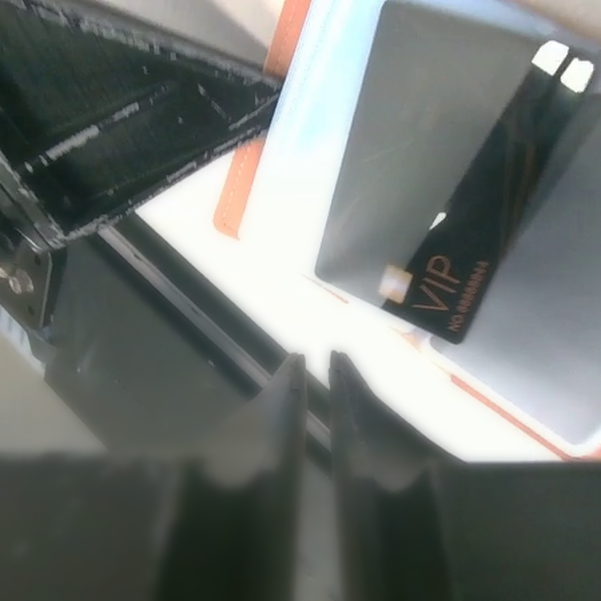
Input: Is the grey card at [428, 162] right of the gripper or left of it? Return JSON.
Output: {"value": "right"}
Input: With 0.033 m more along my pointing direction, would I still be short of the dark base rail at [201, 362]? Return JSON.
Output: {"value": true}
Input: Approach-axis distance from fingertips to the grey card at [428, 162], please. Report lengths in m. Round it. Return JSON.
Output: {"value_m": 0.04}
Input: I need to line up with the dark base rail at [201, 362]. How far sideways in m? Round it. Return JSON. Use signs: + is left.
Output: {"left_m": 0.05}
